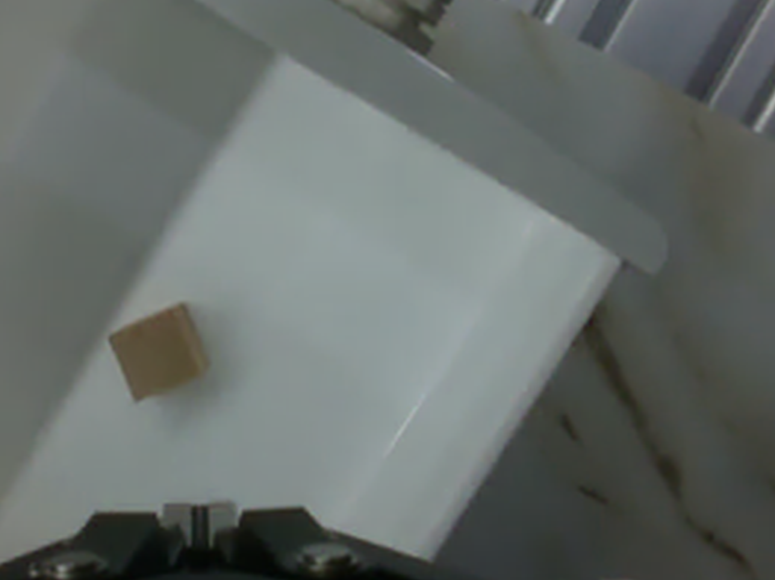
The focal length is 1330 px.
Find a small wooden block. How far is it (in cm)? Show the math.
Location: (160, 345)
Endpoints: (123, 367), (200, 336)
Size in pixels = sqrt((200 - 123)^2 + (367 - 336)^2) = 83 px
Actual size ≈ 2.2 cm
Depth = focal length * actual size / size in pixels = 1330 * 2.2 / 83 = 35.3 cm
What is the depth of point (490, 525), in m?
0.468
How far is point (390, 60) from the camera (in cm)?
28.7
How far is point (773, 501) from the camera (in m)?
0.458
